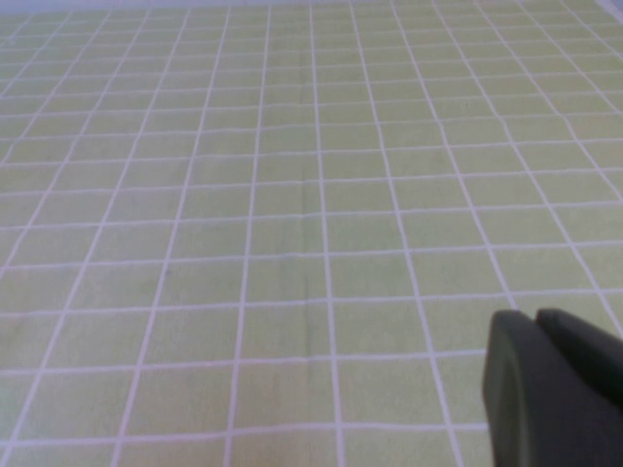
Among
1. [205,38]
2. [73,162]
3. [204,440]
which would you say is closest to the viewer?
[204,440]

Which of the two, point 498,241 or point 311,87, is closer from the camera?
point 498,241

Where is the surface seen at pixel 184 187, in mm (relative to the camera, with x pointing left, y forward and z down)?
(90, 443, -40)

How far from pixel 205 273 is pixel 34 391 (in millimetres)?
116

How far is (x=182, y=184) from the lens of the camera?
44.5 centimetres

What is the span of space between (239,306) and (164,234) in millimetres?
89

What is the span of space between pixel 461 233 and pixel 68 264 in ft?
0.852

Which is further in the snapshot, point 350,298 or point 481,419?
point 350,298

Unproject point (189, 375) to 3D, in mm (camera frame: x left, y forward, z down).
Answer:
(60, 308, 71)

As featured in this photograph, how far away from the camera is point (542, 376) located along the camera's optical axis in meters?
0.088

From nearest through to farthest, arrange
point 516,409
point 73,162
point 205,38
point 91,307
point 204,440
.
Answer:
point 516,409
point 204,440
point 91,307
point 73,162
point 205,38

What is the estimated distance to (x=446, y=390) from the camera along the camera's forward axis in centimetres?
29.9

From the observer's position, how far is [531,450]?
71mm

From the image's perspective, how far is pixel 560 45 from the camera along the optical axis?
0.662m

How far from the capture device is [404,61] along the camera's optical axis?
62.9cm

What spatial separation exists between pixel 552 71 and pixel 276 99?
11.32 inches

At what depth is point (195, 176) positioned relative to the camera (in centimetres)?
45.4

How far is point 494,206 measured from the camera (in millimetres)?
423

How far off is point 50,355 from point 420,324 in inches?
8.05

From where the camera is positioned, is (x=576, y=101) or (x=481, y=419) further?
(x=576, y=101)

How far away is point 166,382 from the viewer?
1.000 ft

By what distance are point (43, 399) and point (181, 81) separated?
378mm

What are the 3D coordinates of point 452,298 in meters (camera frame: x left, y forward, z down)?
(-0.089, 0.350, 0.035)
